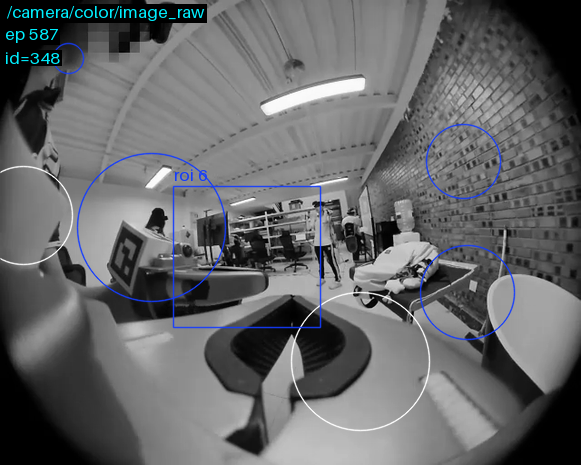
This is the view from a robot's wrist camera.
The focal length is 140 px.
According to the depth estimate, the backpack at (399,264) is 0.57 metres from the camera.
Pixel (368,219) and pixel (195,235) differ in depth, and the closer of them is pixel (368,219).
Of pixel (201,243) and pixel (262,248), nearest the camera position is pixel (201,243).
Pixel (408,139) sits 1.31 metres from the camera.
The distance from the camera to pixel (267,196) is 4.63 metres.
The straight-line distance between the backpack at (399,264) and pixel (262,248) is 3.69 metres.
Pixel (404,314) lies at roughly 0.39 metres from the camera.
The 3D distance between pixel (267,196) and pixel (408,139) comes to 4.14 metres.
